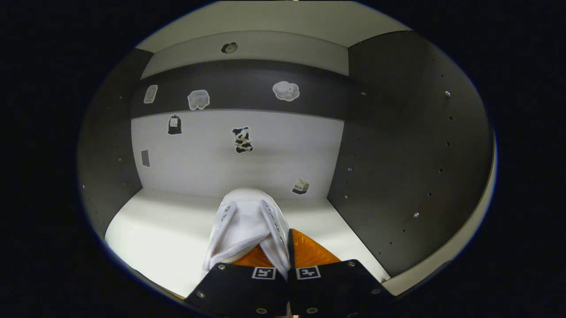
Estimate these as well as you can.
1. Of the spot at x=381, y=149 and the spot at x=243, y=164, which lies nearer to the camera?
The spot at x=381, y=149
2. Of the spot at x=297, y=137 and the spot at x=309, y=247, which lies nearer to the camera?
The spot at x=309, y=247
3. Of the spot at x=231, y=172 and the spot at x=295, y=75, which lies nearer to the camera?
The spot at x=295, y=75
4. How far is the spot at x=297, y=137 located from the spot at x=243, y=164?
123 mm
